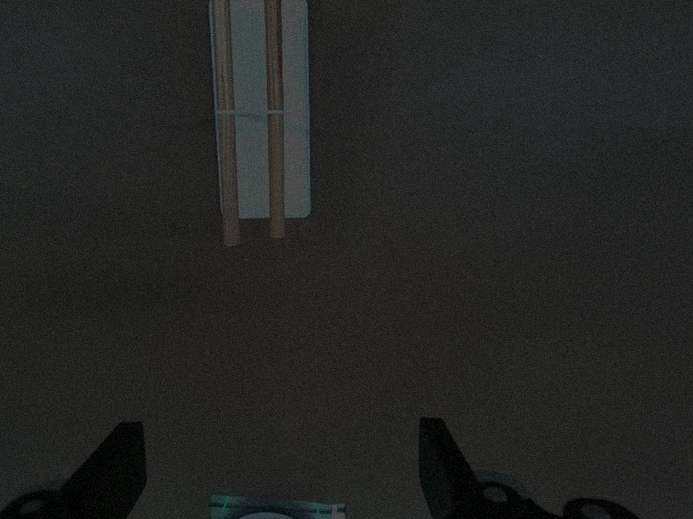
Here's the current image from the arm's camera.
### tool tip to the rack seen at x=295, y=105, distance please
around 41.4 centimeters

